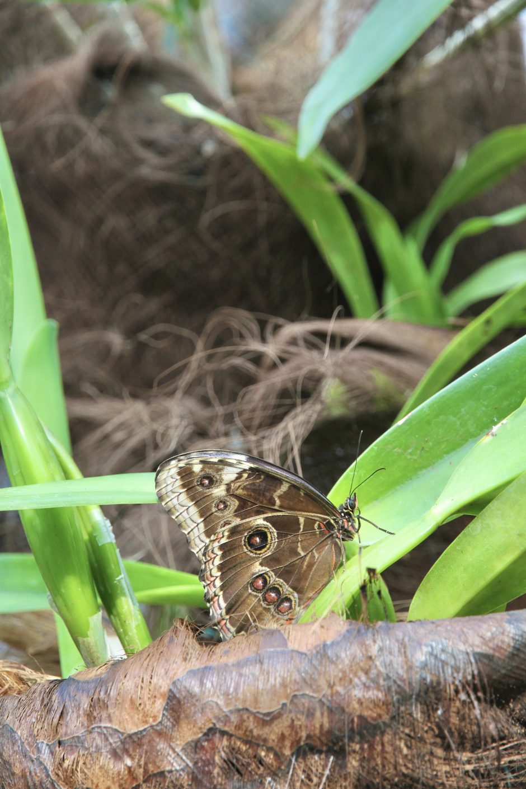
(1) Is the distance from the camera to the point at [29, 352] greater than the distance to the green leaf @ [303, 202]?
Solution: no
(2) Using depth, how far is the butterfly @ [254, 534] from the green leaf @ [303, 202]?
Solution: 0.269 m
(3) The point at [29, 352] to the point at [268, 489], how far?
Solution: 0.127 m
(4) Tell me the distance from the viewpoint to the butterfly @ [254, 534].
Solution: 0.335 m
